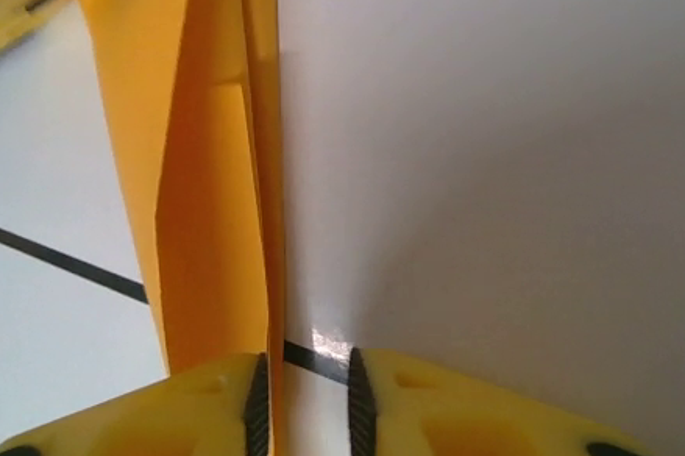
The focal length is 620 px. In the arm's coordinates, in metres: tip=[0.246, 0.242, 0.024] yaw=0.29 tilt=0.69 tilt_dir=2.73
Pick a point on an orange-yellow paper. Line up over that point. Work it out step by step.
Orange-yellow paper: at (180, 8)
Going straight down, the gripper lands at: (352, 353)
Gap right in the picture ≈ -0.027 m
Gap up in the picture ≈ 0.059 m
Picture right, in the arm's axes = (cos(yaw), sin(yaw)) = (cos(0.29), sin(0.29)) = (0.958, 0.286)
Picture up, in the arm's axes = (-sin(yaw), cos(yaw)) = (-0.286, 0.958)
Move = gap right · picture right + gap up · picture up = -0.027 · (0.958, 0.286) + 0.059 · (-0.286, 0.958) = (-0.043, 0.049) m
Target = tip + move = (0.246, 0.242) + (-0.043, 0.049) = (0.203, 0.291) m
Length of the move = √((-0.043)² + 0.049²) = 0.065 m
Already lined up (within 0.02 m)? 0.065 ≥ 0.02, so no
